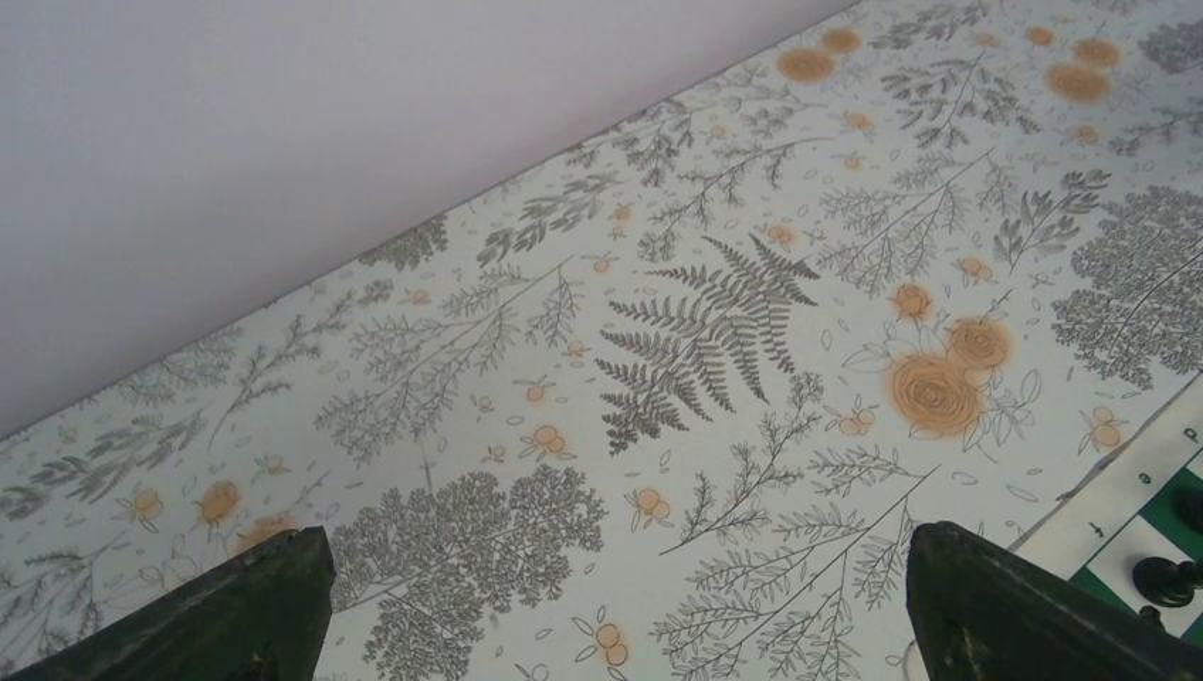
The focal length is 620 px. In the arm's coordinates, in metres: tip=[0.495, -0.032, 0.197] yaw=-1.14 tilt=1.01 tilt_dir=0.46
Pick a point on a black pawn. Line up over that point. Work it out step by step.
Black pawn: at (1166, 580)
Going straight down, the gripper lands at: (641, 666)
Offset right in the picture ≈ 0.212 m
Offset up in the picture ≈ 0.027 m
Picture right, in the arm's axes = (cos(yaw), sin(yaw)) = (cos(-1.14), sin(-1.14)) = (0.418, -0.909)
Picture up, in the arm's axes = (-sin(yaw), cos(yaw)) = (0.909, 0.418)
Move = offset right * picture right + offset up * picture up = 0.212 * (0.418, -0.909) + 0.027 * (0.909, 0.418) = (0.113, -0.181) m
Target = tip + move = (0.495, -0.032) + (0.113, -0.181) = (0.608, -0.213) m
Length of the move = sqrt(0.113^2 + (-0.181)^2) = 0.213 m
Lined up before moving (within 0.02 m)? 0.213 >= 0.02, so no
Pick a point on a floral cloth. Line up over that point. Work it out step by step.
Floral cloth: at (803, 325)
Going straight down, the gripper lands at: (641, 666)
Offset right in the picture ≈ 0.093 m
Offset up in the picture ≈ 0.162 m
Picture right, in the arm's axes = (cos(yaw), sin(yaw)) = (cos(-1.14), sin(-1.14)) = (0.418, -0.909)
Picture up, in the arm's axes = (-sin(yaw), cos(yaw)) = (0.909, 0.418)
Move = offset right * picture right + offset up * picture up = 0.093 * (0.418, -0.909) + 0.162 * (0.909, 0.418) = (0.186, -0.017) m
Target = tip + move = (0.495, -0.032) + (0.186, -0.017) = (0.681, -0.049) m
Length of the move = sqrt(0.186^2 + (-0.017)^2) = 0.187 m
Lined up before moving (within 0.02 m)? 0.187 >= 0.02, so no
